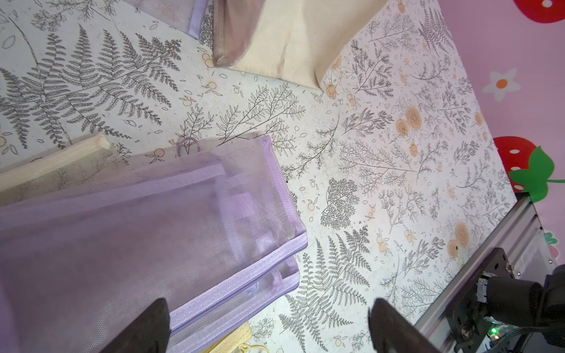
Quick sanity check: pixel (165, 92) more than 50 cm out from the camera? No.
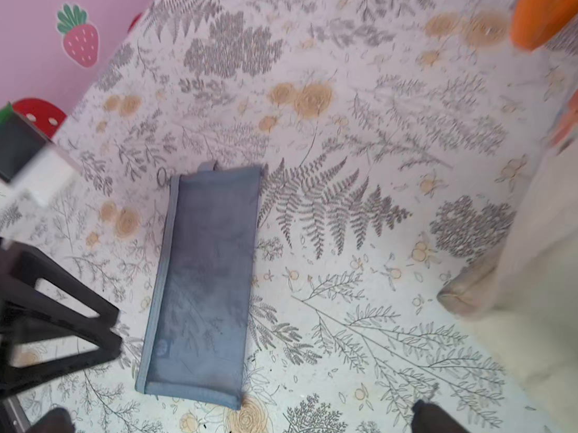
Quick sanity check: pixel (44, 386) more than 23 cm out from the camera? Yes.
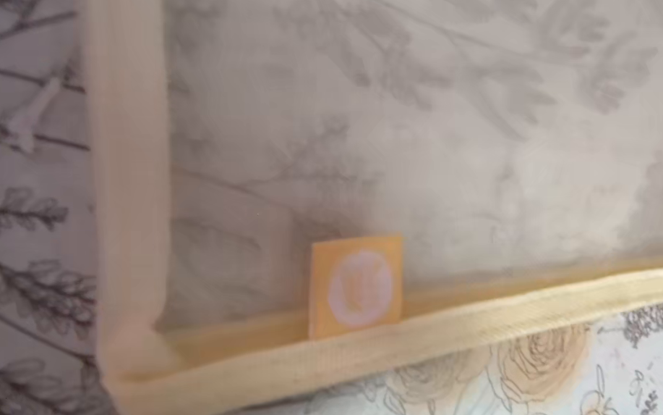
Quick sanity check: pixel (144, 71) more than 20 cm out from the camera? No.
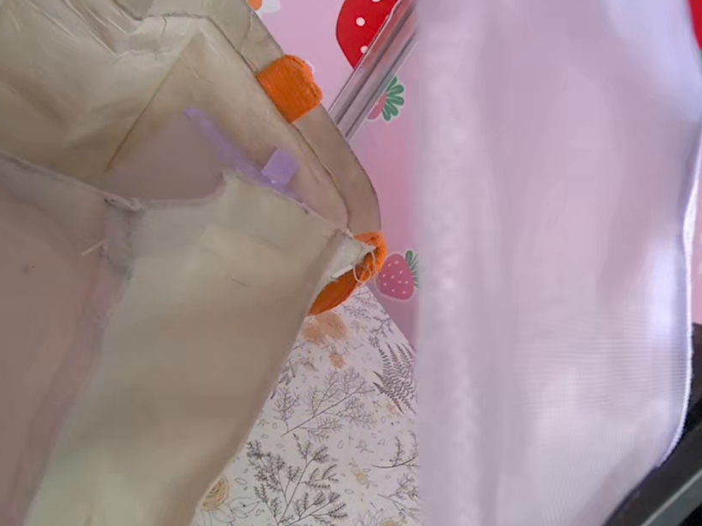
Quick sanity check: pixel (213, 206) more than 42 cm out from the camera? No.
